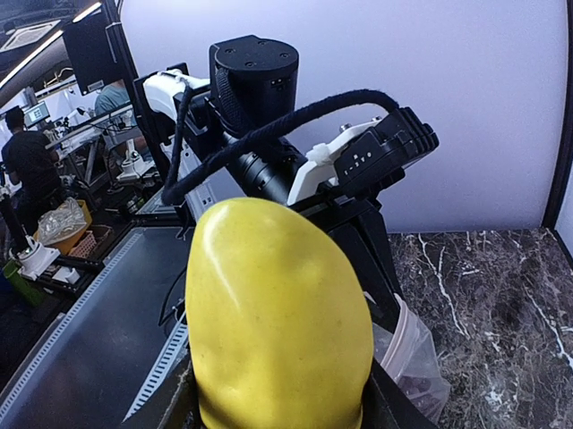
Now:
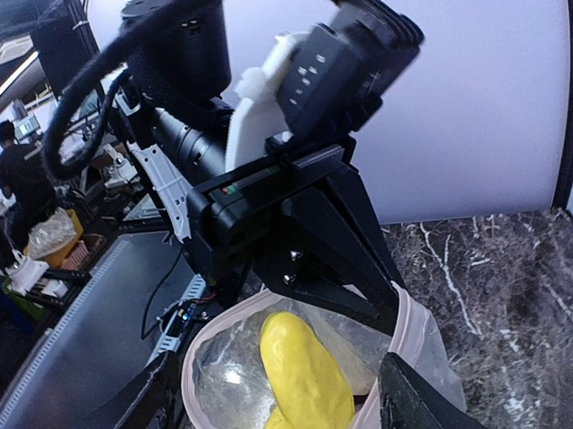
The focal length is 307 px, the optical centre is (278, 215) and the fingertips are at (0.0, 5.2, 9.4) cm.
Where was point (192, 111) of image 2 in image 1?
[261, 145]
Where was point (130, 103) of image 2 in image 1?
[197, 123]
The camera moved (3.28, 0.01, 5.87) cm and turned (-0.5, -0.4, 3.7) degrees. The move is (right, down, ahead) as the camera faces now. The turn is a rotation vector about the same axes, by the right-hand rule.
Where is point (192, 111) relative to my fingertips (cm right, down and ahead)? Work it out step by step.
In image 1: (261, 145)
Lens distortion: too large to triangulate
Depth by eye ≈ 15.8 cm
Right of the camera ≈ -4.7 cm
Down from the camera ≈ -5.7 cm
Offset = (right, down, depth) - fingertips = (-4.7, -5.7, 15.8) - (0.0, 5.2, 9.4) = (-4.7, -10.9, 6.4) cm
Between the fingers? no
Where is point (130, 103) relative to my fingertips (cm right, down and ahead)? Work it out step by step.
In image 1: (197, 123)
Lens distortion: too large to triangulate
Depth by eye ≈ 20.2 cm
Right of the camera ≈ -11.1 cm
Down from the camera ≈ -8.4 cm
Offset = (right, down, depth) - fingertips = (-11.1, -8.4, 20.2) - (0.0, 5.2, 9.4) = (-11.1, -13.6, 10.8) cm
Between the fingers? no
